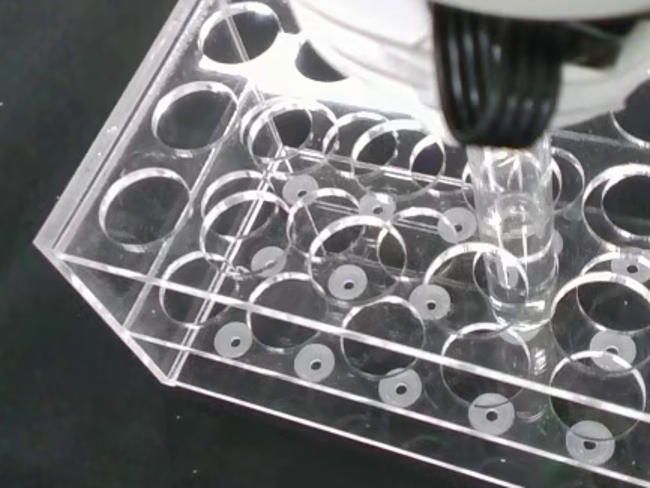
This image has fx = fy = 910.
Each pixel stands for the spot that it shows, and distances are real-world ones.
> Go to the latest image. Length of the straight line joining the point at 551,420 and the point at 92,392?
The distance is about 0.122 meters.
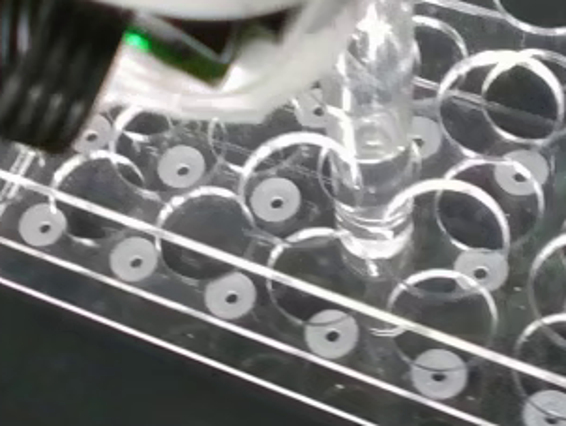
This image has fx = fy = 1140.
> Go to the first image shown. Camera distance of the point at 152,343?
Maybe 0.227 meters.
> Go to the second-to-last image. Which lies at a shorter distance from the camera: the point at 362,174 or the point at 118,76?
The point at 362,174 is in front.
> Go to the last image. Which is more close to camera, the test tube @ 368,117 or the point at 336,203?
The closer one is the test tube @ 368,117.
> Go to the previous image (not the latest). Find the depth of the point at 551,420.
The depth is 0.222 meters.
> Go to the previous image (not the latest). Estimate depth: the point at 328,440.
The depth is 0.233 meters.
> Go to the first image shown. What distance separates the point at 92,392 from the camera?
Roughly 0.253 meters.
